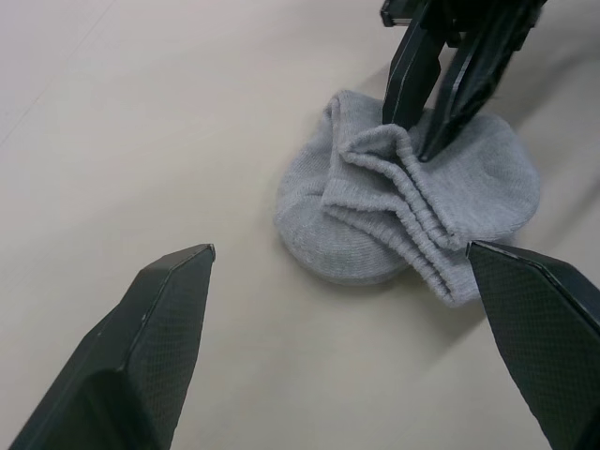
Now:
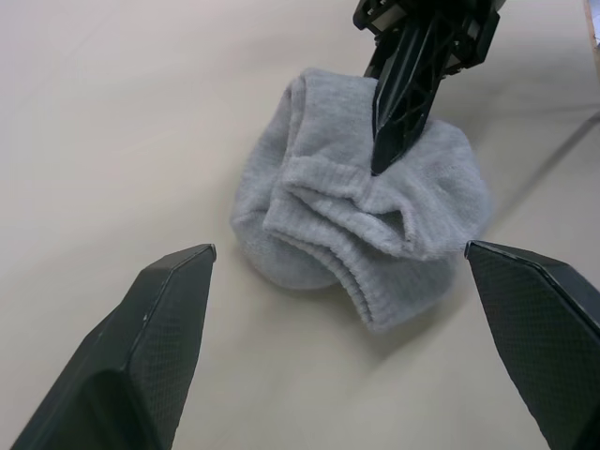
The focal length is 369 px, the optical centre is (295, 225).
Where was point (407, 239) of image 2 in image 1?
moved
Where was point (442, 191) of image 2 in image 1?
moved
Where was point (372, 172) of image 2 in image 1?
moved
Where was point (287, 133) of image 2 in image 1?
moved
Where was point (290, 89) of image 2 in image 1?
moved
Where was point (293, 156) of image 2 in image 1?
moved
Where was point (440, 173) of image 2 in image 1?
moved
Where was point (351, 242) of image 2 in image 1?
moved
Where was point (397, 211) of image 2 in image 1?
moved
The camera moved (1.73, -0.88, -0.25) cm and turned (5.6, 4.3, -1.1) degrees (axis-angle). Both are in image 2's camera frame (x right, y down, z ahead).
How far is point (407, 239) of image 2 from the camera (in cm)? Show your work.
In image 1: it moved, so can't triangulate
Depth: about 13.4 cm
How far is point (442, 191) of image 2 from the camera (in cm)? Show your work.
In image 1: it moved, so can't triangulate
Depth: about 15.0 cm
